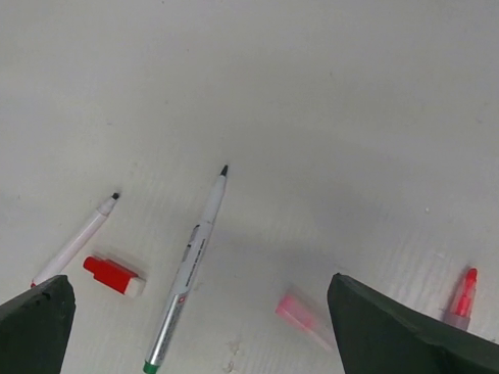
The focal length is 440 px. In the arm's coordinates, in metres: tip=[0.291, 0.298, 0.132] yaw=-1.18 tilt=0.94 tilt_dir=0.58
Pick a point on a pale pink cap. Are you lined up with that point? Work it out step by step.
Pale pink cap: at (303, 316)
Going straight down, the gripper lands at: (255, 269)
Gap right in the picture: about 0.028 m
Gap up in the picture: about -0.026 m
Picture right, in the arm's axes = (cos(yaw), sin(yaw)) = (cos(-1.18), sin(-1.18)) = (0.381, -0.925)
Picture up, in the arm's axes = (-sin(yaw), cos(yaw)) = (0.925, 0.381)
Move = gap right * picture right + gap up * picture up = 0.028 * (0.381, -0.925) + (-0.026) * (0.925, 0.381) = (-0.013, -0.036) m
Target = tip + move = (0.291, 0.298) + (-0.013, -0.036) = (0.278, 0.262) m
Length of the move = sqrt((-0.013)^2 + (-0.036)^2) = 0.038 m
Lined up (within 0.02 m)? 0.038 >= 0.02, so no
